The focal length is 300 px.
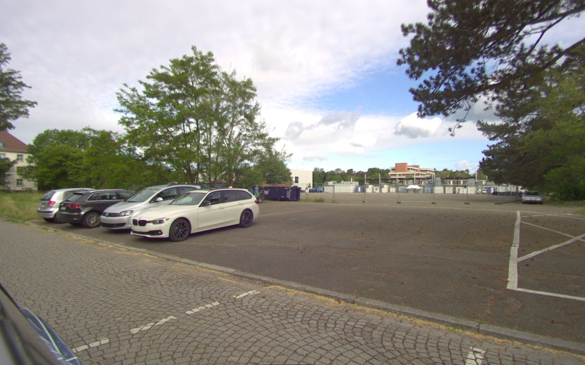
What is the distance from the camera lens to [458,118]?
10.3 metres

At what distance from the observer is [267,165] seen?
2423 cm

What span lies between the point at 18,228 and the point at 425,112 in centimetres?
1591

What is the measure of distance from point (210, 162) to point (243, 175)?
2683 mm

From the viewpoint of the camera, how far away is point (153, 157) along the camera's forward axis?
2022cm

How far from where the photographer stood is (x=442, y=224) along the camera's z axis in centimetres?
1089

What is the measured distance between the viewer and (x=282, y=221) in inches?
498

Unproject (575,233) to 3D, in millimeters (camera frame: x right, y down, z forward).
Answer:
(8323, 1458, 8814)

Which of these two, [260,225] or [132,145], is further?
[132,145]

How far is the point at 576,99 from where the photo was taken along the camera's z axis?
97.2 feet

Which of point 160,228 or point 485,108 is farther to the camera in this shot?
point 485,108

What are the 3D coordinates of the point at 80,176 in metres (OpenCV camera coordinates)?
(-48.91, -1.04, 71.83)

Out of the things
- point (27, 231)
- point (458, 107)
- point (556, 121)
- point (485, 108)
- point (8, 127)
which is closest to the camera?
point (458, 107)

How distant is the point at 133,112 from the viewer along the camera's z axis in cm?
1651

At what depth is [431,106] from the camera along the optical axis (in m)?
9.29

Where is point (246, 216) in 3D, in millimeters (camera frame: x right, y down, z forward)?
(-1479, 1236, 10996)

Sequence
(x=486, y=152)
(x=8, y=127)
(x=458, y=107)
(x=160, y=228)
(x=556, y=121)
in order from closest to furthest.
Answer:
(x=160, y=228) → (x=458, y=107) → (x=556, y=121) → (x=486, y=152) → (x=8, y=127)

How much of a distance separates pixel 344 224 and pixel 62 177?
82.8 metres

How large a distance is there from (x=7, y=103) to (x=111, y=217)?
68983 mm

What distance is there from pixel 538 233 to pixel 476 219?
3179 millimetres

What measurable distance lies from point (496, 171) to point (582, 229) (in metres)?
32.6

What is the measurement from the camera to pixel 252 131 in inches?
927

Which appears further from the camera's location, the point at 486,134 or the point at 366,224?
the point at 486,134
